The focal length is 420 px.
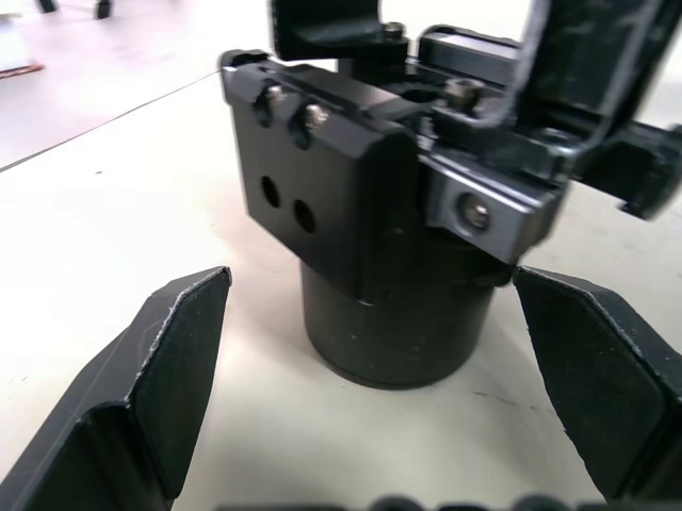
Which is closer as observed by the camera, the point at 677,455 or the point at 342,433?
the point at 677,455

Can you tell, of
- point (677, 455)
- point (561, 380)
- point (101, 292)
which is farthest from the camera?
point (101, 292)

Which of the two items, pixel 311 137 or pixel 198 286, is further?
pixel 198 286

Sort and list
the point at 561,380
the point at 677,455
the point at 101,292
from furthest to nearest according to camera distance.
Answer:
the point at 101,292 > the point at 561,380 > the point at 677,455

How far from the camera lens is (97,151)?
188 millimetres

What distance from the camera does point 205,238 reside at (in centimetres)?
13.5

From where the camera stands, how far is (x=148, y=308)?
74 mm

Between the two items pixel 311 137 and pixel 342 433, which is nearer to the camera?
pixel 311 137

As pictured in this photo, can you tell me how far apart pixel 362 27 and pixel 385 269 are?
4.9 cm

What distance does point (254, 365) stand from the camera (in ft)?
0.328

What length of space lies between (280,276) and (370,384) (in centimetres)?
4.1

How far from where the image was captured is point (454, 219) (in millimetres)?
62

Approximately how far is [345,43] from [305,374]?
2.84 inches

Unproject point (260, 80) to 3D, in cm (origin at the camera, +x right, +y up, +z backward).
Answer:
(-1.3, 2.8, -6.9)

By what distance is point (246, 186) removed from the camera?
0.269ft

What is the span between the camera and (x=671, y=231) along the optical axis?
136 millimetres

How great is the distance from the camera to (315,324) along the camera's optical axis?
0.332 feet

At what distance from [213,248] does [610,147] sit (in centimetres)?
10.6

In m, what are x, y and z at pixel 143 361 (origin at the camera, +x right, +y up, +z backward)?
(-0.029, -0.016, -0.062)

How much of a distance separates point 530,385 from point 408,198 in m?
0.061

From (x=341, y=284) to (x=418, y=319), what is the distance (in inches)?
0.93

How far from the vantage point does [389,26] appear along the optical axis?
0.279ft

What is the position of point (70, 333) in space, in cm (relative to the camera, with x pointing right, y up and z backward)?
(-6.9, -2.1, -10.6)
